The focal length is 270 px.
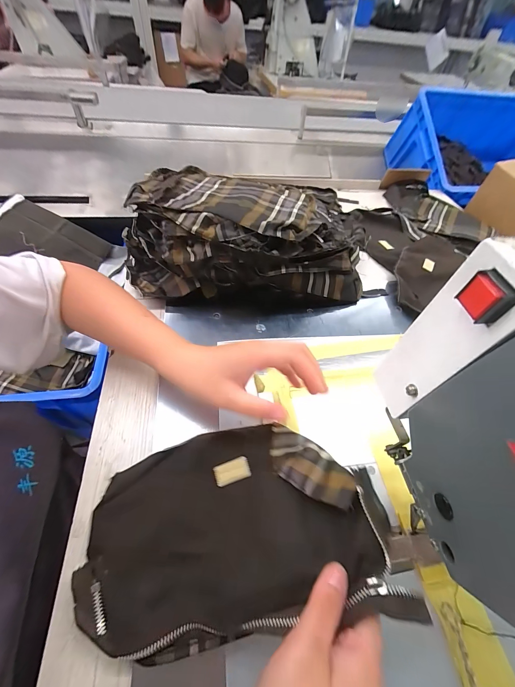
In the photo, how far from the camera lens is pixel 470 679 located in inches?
8.10

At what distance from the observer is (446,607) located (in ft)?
0.751

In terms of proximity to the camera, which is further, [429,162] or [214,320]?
[429,162]

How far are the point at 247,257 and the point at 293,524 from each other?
0.300 metres

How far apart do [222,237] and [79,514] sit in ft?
1.108

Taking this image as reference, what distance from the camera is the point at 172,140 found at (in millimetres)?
926

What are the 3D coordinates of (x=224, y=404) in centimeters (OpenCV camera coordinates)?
(-2.8, 5.2, 22.9)

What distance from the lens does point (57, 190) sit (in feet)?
2.750

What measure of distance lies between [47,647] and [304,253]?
46.6 centimetres

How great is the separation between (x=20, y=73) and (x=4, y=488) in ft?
6.897

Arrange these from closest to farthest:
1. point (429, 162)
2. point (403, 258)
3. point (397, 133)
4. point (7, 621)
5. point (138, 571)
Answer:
point (7, 621) < point (138, 571) < point (403, 258) < point (429, 162) < point (397, 133)

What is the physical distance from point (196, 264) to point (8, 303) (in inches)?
8.14

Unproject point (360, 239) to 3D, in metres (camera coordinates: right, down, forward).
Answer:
(0.176, -0.177, 0.458)

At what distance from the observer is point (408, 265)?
1.612ft

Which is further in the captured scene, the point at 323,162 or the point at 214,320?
the point at 323,162

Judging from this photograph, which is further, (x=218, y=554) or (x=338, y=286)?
(x=338, y=286)

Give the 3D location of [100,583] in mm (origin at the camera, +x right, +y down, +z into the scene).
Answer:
(-130, 198, 222)

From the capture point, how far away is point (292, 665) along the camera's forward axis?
0.150 m

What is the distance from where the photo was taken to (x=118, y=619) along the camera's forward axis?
20.7 cm

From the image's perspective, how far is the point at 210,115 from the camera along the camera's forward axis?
98.6 cm

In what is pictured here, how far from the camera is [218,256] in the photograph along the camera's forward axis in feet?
1.200

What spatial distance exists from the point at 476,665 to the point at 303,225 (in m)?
0.463

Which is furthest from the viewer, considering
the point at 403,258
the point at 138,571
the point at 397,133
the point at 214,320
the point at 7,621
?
the point at 397,133
